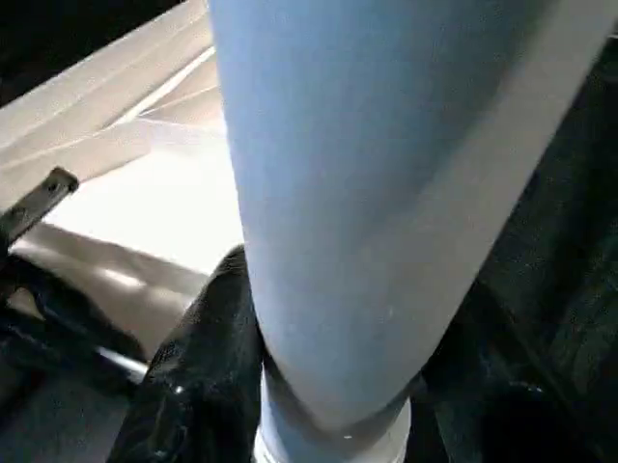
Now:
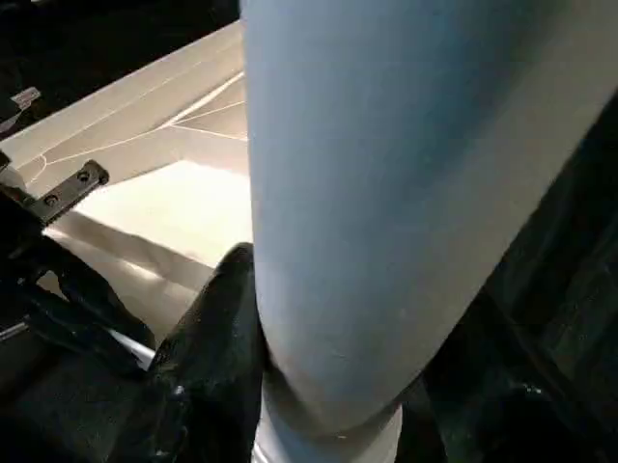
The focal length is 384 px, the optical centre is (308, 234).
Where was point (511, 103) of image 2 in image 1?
on the gripper
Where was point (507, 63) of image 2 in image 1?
on the gripper
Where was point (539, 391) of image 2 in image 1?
on the gripper
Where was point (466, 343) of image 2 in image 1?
on the gripper
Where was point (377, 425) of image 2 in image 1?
on the gripper
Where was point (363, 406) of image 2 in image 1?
on the gripper
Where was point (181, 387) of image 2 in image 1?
on the gripper
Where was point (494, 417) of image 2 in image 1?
on the gripper
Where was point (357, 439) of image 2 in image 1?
on the gripper
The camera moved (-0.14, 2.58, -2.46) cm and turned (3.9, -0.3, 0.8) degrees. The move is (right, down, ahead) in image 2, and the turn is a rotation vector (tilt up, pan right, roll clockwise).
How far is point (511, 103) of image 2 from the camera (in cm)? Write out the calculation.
Match in image 1: it moves with the camera, so can't triangulate
Depth ≈ 3.9 cm
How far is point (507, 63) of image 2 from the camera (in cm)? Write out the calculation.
Match in image 1: it moves with the camera, so can't triangulate
Depth ≈ 3.6 cm
